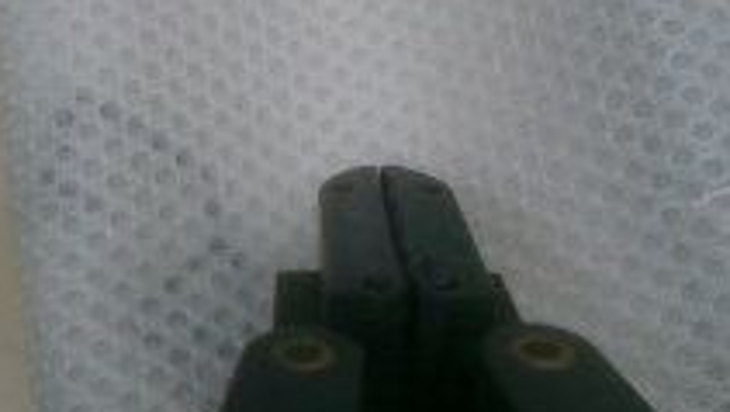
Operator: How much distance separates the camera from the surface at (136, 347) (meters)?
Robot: Maybe 0.09 meters.
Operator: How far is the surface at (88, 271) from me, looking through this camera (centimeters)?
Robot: 10 centimeters, roughly.
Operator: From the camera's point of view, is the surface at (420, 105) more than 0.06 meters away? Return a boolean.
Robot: True
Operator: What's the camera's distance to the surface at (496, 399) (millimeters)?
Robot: Close to 67 millimeters.
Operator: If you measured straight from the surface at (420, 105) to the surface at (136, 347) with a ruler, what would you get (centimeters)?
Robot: ~6 centimeters
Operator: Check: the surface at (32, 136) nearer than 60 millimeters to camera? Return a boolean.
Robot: False
